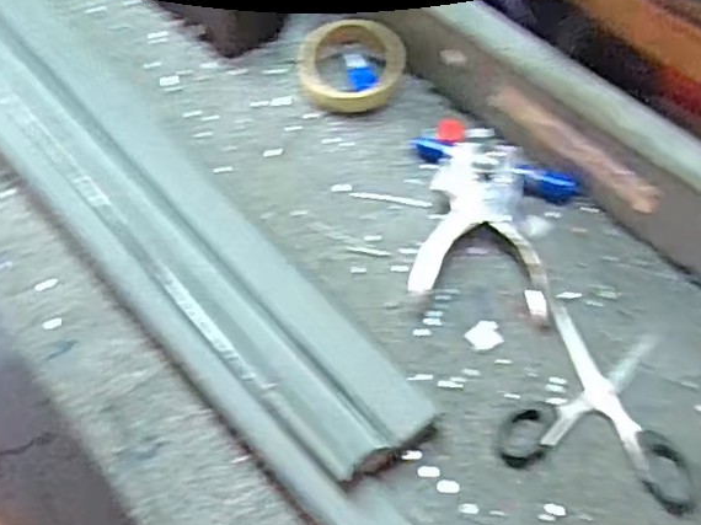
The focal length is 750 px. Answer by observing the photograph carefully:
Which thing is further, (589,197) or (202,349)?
(589,197)

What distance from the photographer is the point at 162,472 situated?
49.1cm

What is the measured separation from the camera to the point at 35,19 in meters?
0.706

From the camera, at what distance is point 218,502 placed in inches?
18.90

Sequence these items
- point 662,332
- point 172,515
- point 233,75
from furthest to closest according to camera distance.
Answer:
point 233,75, point 662,332, point 172,515

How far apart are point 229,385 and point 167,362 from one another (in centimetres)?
5.9

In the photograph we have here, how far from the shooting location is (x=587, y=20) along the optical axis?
0.600 m

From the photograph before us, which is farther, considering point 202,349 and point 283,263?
point 283,263

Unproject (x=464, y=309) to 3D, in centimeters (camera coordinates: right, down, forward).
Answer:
(8.4, 3.5, 56.0)

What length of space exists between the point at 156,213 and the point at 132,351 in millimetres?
105

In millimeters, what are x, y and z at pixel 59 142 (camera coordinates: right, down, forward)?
(-235, -98, 609)

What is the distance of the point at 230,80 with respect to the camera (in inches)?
27.52

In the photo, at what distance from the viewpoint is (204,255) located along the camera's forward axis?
55.2cm

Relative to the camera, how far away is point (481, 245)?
0.588m

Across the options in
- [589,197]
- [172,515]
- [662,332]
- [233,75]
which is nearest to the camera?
[172,515]

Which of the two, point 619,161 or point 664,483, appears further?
point 619,161

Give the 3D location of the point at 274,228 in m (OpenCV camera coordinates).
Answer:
(-0.059, -0.027, 0.590)

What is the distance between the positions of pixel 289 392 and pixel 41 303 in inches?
8.42

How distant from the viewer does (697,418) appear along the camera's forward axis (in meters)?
0.501

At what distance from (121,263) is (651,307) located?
1.282 ft

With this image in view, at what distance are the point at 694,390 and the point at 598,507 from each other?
11.1 cm

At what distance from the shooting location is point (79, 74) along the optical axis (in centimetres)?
66.9

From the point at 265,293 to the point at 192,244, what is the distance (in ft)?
0.227
